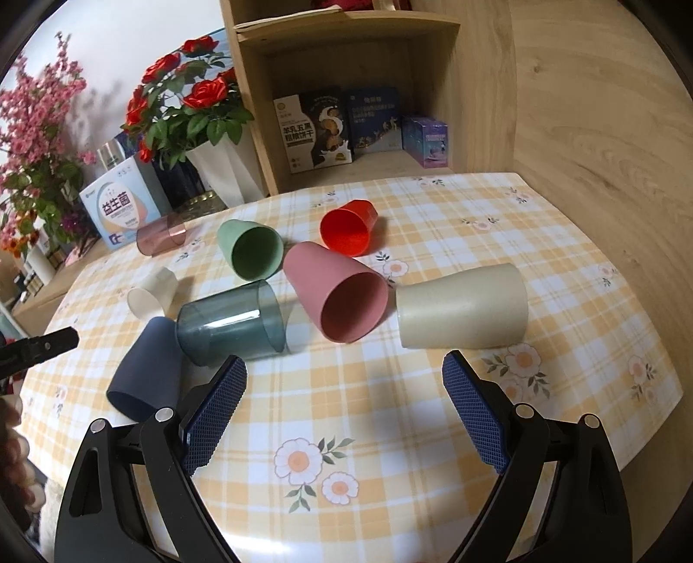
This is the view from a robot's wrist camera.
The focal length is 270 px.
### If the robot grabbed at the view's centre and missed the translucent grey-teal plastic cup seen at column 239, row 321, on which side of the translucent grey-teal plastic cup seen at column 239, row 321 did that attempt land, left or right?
Right.

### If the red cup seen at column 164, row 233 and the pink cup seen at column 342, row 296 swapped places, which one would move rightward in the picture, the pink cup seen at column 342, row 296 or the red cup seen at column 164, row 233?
The red cup.

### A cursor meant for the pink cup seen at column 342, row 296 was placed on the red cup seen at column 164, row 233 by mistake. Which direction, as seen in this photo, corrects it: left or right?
Right.

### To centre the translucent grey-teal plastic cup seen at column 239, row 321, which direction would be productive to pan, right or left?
Left.

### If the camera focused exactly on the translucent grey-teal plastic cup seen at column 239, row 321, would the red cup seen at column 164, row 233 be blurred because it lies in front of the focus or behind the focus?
Behind the focus.

